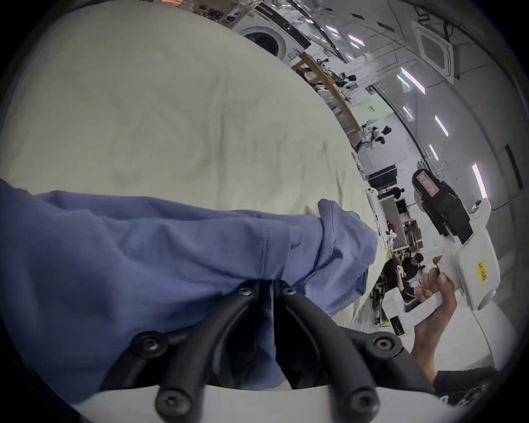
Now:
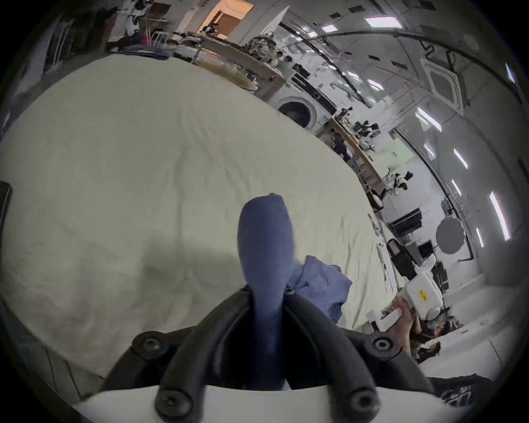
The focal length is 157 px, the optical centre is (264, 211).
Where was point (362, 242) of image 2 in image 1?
[352, 181]
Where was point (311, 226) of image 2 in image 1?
[269, 130]
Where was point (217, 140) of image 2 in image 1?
out of view
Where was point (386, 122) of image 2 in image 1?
[364, 77]
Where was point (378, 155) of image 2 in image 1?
[355, 107]
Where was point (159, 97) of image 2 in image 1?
out of view
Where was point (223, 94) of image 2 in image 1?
out of view
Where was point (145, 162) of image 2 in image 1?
out of view
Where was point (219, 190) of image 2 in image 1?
out of view
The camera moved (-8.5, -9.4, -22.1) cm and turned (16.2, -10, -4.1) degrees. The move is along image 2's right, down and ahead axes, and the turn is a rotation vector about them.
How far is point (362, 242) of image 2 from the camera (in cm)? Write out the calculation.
In image 1: (352, 181)
Lens distortion: too large to triangulate
Depth: about 64.7 cm
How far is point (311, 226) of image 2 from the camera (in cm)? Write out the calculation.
In image 1: (269, 130)
Lens distortion: too large to triangulate
Depth: about 44.0 cm
